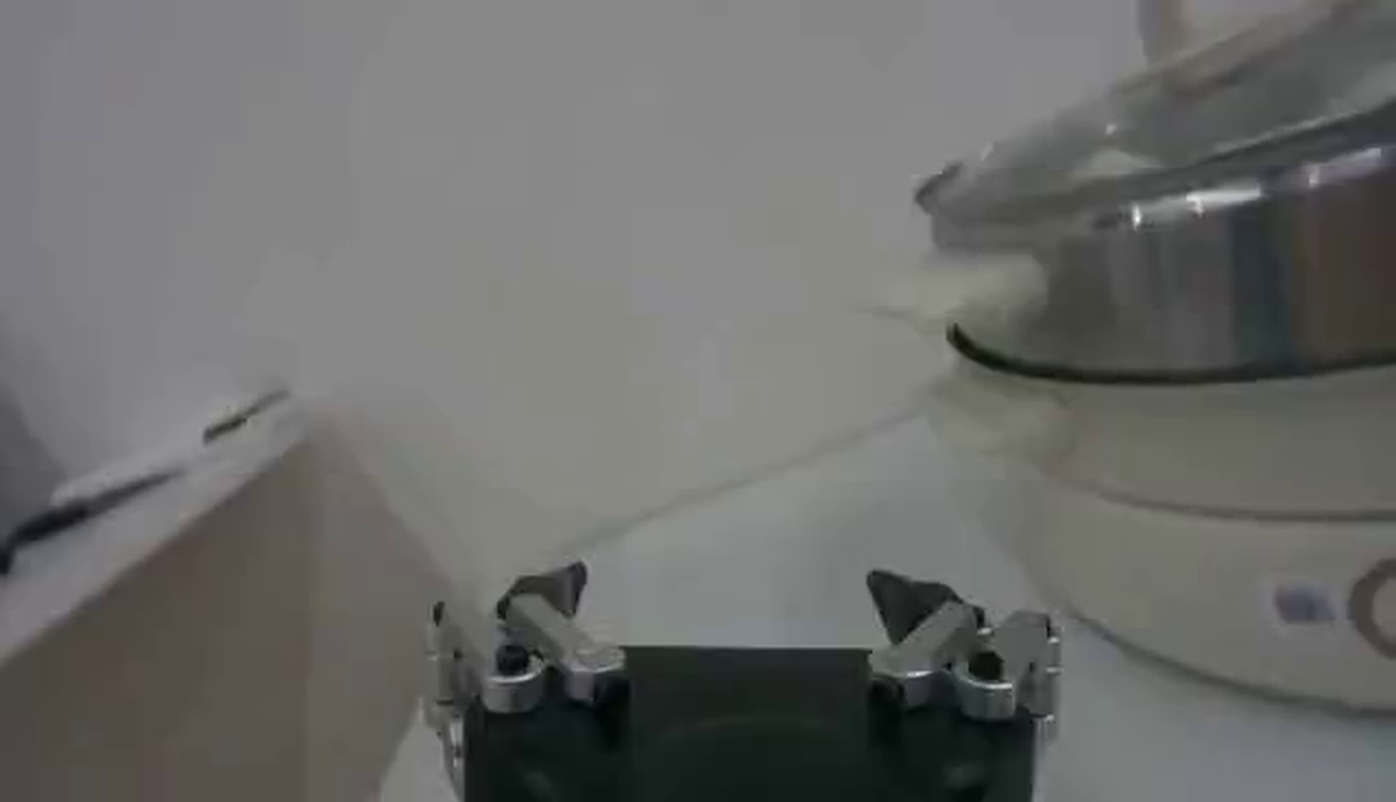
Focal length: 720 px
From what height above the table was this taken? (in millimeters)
282 millimeters.
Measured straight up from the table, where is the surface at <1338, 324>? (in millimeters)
164 millimeters.
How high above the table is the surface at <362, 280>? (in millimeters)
285 millimeters.
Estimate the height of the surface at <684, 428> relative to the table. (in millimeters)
53 millimeters.
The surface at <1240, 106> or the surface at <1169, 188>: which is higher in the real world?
The surface at <1169, 188>.
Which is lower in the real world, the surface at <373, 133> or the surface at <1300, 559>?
The surface at <1300, 559>.
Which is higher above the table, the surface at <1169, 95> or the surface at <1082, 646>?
The surface at <1169, 95>.
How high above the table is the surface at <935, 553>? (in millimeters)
0 millimeters.
